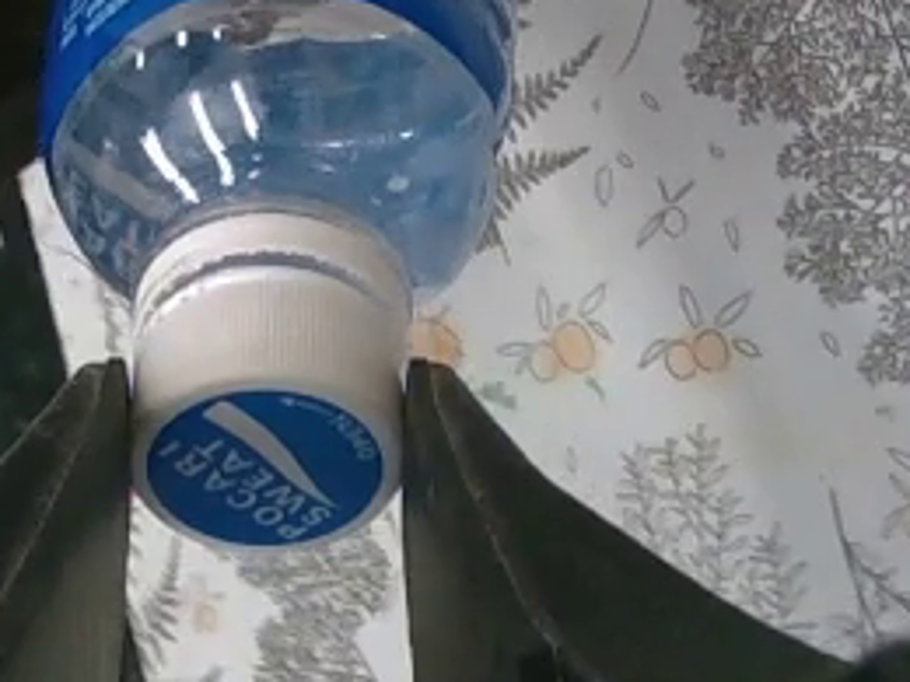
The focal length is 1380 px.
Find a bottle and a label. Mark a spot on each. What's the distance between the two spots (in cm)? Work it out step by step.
Bottle: pixel (281, 8), depth ≈ 15.6 cm
Label: pixel (260, 470), depth ≈ 13.5 cm
Difference in the image plane ≈ 4.9 cm
Depth difference = 15.6 - 13.5 = 2.1 cm
Distance = sqrt(difference in the image plane^2 + depth difference^2) = sqrt(4.9^2 + 2.1^2) = 5.3 cm
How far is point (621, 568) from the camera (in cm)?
8.9
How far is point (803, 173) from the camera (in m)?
0.306
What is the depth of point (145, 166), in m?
0.159
